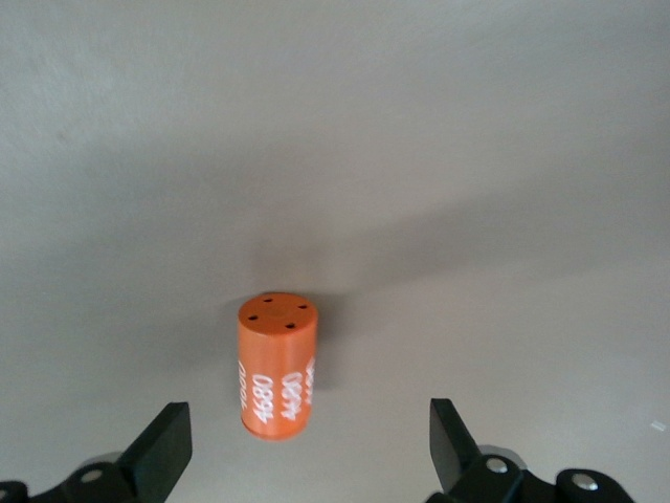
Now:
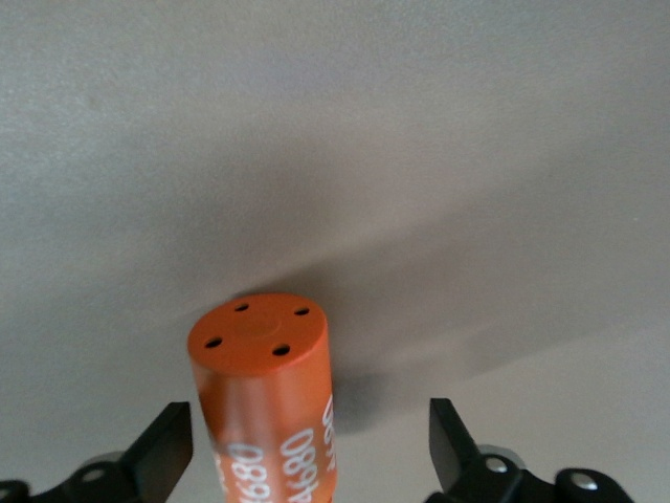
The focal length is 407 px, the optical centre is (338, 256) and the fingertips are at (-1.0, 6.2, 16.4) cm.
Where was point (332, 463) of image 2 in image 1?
[309, 400]
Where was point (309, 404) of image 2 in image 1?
[301, 358]
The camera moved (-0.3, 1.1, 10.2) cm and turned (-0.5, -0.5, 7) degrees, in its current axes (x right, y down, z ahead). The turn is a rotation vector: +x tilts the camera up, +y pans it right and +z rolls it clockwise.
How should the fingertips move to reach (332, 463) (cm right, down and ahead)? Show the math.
In image 1: (309, 400)
Lens distortion: small
With the camera's turn undone = (309, 400) rotated by (0.5, 0.5, -7) degrees = (330, 398)
Shift in y = 398 - 463 = -65 px
Pixels from centre = 398 - 256 = 142 px
Depth = (focal length · move down - pixels from centre · move ahead) / shift = (407 · 1.1 - 142 · 10.2) / (-65) = (447.7 - 1448.4) / (-65) = -1000.7 / (-65) = 15.4 cm
Right of the camera = (x - centre x) · depth / focal length = (332 - 338) · 15.4 / 407 = -0.2 cm
Down from the camera = (y - centre y) · depth / focal length = (463 - 256) · 15.4 / 407 = 7.8 cm
From the fingertips = (right, down, depth) - fingertips = (-0.2, 7.8, 15.4) - (-1.0, 6.2, 16.4) = (0.8, 1.6, -1.0) cm
Between the fingers? maybe
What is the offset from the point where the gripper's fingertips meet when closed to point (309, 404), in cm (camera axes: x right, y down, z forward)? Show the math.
In image 1: (301, 358)
Lens distortion: small
With the camera's turn undone = (301, 358) rotated by (0.5, 0.5, -7) degrees = (317, 358)
Shift in y = 358 - 404 = -46 px
Pixels from centre = 358 - 256 = 102 px
Depth = (focal length · move down - pixels from centre · move ahead) / shift = (407 · 1.1 - 102 · 10.2) / (-46) = (447.7 - 1040.4) / (-46) = -592.7 / (-46) = 12.9 cm
Right of the camera = (x - centre x) · depth / focal length = (309 - 338) · 12.9 / 407 = -0.9 cm
Down from the camera = (y - centre y) · depth / focal length = (404 - 256) · 12.9 / 407 = 4.7 cm
From the fingertips = (right, down, depth) - fingertips = (-0.9, 4.7, 12.9) - (-1.0, 6.2, 16.4) = (0.1, -1.5, -3.5) cm
Between the fingers? no
